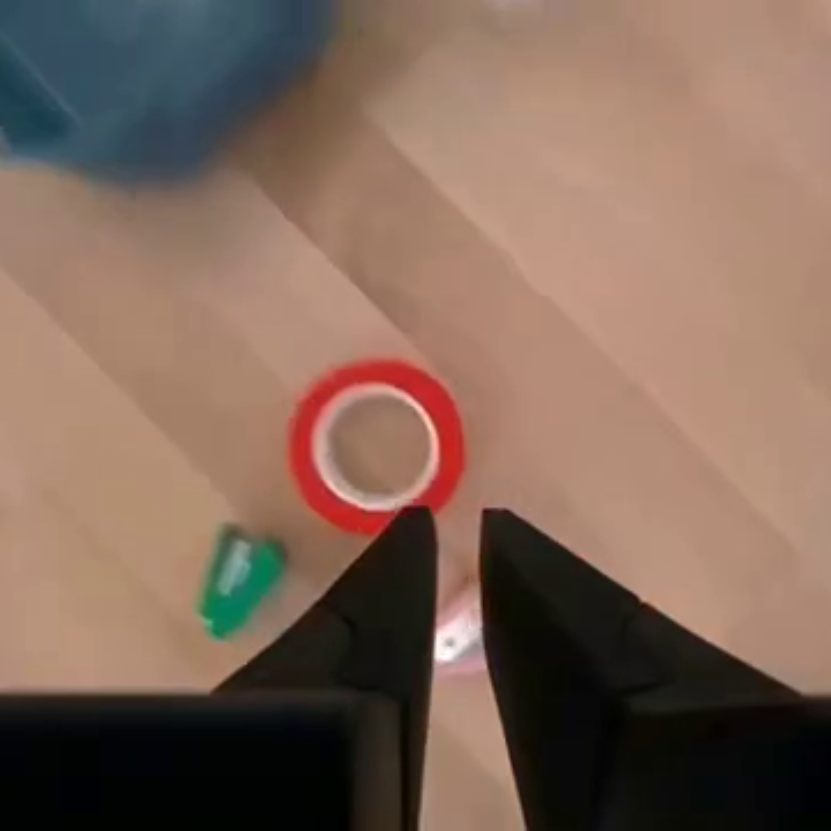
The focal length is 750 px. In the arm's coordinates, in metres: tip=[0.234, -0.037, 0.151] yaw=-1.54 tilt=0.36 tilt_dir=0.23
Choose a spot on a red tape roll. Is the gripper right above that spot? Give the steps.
Red tape roll: pixel (377, 446)
Where the gripper would land: (452, 460)
Error right in the picture ~ -0.029 m
Error up in the picture ~ 0.005 m
Picture right, in the arm's axes = (cos(yaw), sin(yaw)) = (cos(-1.54), sin(-1.54)) = (0.031, -1.000)
Picture up, in the arm's axes = (-sin(yaw), cos(yaw)) = (1.000, 0.031)
Move = error right * picture right + error up * picture up = -0.029 * (0.031, -1.000) + 0.005 * (1.000, 0.031) = (0.004, 0.029) m
Target = tip + move = (0.234, -0.037) + (0.004, 0.029) = (0.238, -0.008) m
Length of the move = sqrt(0.004**2 + 0.029**2) = 0.029 m
Lined up (within 0.02 m)? 0.029 >= 0.02, so no
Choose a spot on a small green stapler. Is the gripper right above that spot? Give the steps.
Small green stapler: pixel (241, 575)
Where the gripper would land: (452, 460)
Error right in the picture ~ -0.077 m
Error up in the picture ~ -0.042 m
Picture right, in the arm's axes = (cos(yaw), sin(yaw)) = (cos(-1.54), sin(-1.54)) = (0.031, -1.000)
Picture up, in the arm's axes = (-sin(yaw), cos(yaw)) = (1.000, 0.031)
Move = error right * picture right + error up * picture up = -0.077 * (0.031, -1.000) + (-0.042) * (1.000, 0.031) = (-0.044, 0.076) m
Target = tip + move = (0.234, -0.037) + (-0.044, 0.076) = (0.190, 0.039) m
Length of the move = sqrt((-0.044)**2 + 0.076**2) = 0.088 m
Lined up (within 0.02 m)? 0.088 >= 0.02, so no
